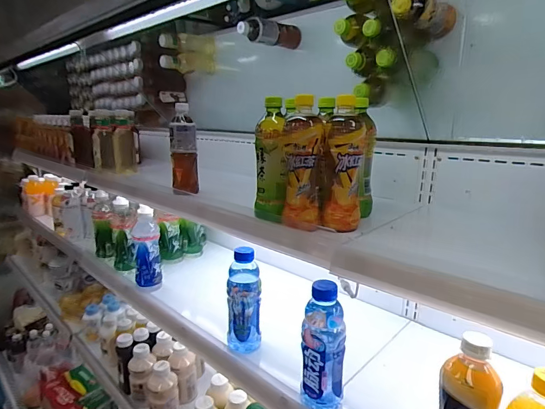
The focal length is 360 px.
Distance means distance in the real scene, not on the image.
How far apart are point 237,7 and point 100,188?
1.67m

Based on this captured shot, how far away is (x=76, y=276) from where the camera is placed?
1376mm

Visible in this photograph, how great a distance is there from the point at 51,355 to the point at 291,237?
1596 mm

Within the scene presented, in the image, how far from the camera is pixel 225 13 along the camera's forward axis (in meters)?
2.36

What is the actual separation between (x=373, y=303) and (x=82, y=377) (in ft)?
3.76

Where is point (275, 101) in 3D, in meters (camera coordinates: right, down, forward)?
(0.004, -0.175, 0.610)

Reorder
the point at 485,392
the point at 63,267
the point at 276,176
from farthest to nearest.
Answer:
the point at 63,267, the point at 276,176, the point at 485,392

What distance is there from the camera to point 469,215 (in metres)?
0.70

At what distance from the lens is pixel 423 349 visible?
713 mm

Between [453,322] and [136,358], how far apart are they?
0.76m

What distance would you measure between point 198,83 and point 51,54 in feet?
2.98

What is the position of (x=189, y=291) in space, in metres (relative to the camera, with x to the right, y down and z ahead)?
(-0.279, 0.294, 1.202)

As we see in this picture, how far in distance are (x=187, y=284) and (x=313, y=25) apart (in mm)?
1083

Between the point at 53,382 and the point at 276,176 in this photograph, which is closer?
the point at 276,176

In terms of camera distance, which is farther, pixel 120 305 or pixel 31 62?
pixel 31 62

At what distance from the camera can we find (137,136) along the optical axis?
1367 millimetres

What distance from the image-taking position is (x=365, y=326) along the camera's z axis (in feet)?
2.79

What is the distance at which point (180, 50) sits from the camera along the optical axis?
4.038 feet

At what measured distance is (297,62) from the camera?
1.44m

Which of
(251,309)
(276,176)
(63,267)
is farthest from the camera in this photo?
(63,267)

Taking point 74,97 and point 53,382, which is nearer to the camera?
point 53,382

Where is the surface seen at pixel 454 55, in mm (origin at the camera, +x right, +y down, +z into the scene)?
(405, -330, 793)

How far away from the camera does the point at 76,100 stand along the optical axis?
1.90 m
